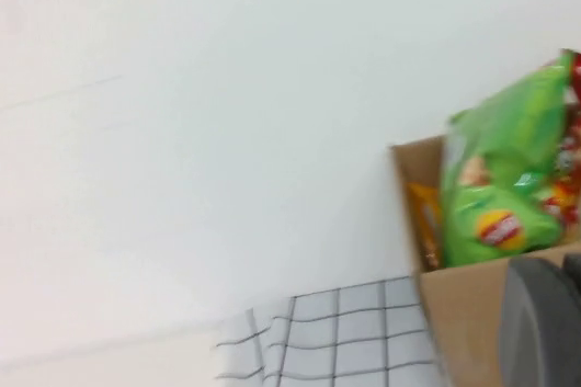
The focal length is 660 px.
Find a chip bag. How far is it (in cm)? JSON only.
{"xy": [502, 143], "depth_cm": 48.7}
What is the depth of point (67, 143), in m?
0.662
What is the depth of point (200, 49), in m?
0.617
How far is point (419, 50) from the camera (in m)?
0.607
